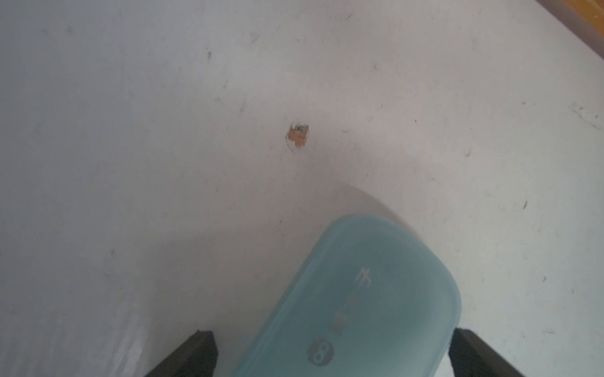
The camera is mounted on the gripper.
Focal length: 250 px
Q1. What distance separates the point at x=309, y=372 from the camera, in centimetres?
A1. about 10.4 cm

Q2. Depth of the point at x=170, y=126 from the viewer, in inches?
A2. about 4.0 in

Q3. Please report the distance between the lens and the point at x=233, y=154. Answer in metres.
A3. about 0.107 m

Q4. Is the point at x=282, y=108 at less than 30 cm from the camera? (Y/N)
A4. Y

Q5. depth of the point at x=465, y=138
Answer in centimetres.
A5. about 13.7 cm

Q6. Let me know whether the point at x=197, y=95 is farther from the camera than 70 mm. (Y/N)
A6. Y

